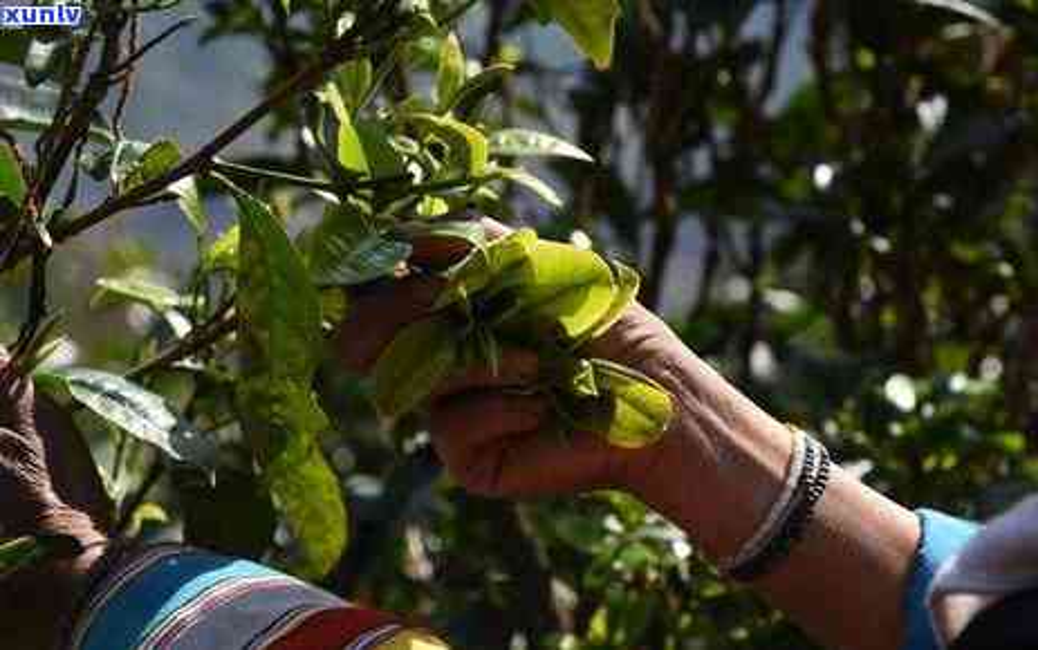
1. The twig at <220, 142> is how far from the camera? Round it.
Around 1.2 metres.
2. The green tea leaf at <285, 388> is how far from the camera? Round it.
Around 1.2 metres.
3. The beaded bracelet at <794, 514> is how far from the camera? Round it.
Around 1.4 metres.
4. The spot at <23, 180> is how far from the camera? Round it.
Around 1.2 metres.
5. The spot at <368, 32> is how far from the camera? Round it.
Around 1.2 metres.
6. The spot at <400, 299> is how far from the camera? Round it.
Around 1.3 metres.
